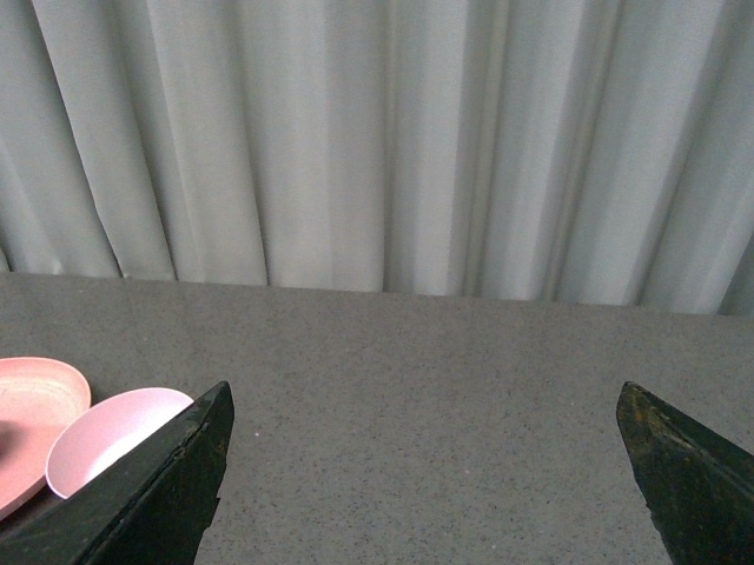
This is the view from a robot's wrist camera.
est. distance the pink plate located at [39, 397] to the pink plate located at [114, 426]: 12.7 cm
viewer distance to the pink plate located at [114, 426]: 43.4 cm
